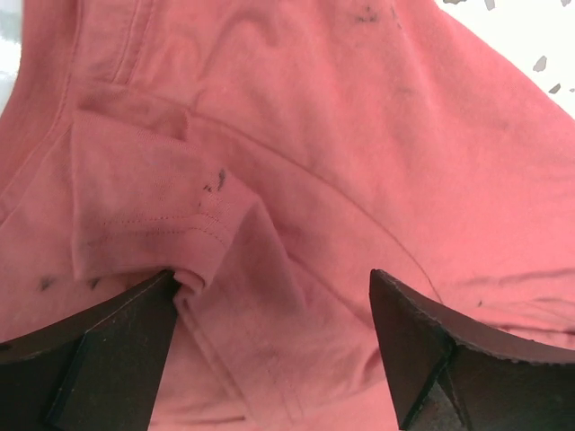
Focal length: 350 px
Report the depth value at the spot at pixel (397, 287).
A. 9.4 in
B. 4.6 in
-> B
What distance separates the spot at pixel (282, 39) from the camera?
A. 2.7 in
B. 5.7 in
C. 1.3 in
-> B
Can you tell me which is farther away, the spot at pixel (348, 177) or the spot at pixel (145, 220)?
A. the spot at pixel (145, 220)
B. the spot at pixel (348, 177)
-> B
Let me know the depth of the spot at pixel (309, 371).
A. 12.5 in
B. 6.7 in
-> B
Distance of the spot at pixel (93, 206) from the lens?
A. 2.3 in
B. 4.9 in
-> B
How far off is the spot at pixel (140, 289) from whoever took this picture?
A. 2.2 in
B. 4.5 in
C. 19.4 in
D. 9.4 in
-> B
